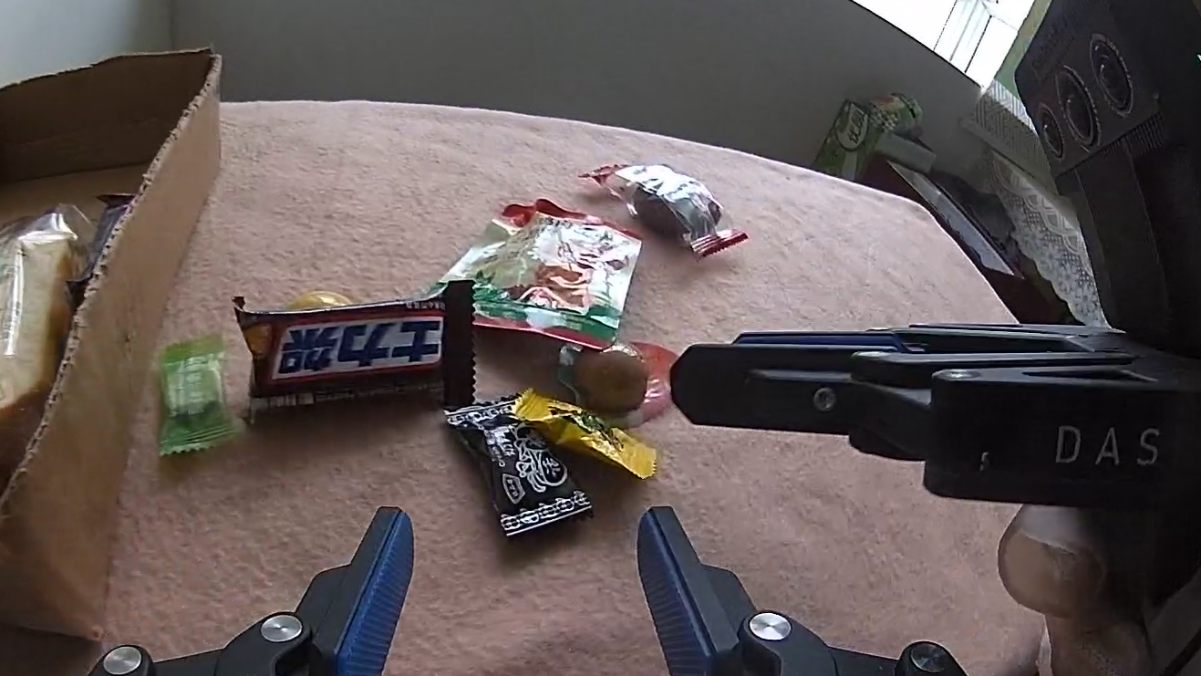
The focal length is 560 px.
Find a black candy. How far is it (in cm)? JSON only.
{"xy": [526, 471], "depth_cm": 16.0}
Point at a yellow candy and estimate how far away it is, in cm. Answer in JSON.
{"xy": [590, 429], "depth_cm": 16.8}
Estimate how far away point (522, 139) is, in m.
0.329
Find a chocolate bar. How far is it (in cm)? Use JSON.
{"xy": [353, 352], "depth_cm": 16.0}
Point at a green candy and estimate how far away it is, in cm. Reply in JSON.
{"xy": [195, 394], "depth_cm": 15.3}
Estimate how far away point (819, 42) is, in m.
0.733
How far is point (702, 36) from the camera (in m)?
0.713
